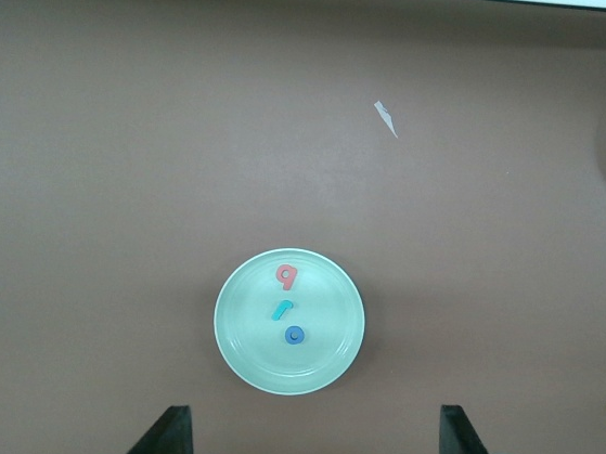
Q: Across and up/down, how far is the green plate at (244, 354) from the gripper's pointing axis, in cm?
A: left: 12.5 centimeters, then down: 10.7 centimeters
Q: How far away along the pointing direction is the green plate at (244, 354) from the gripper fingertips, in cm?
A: 39.8 centimeters
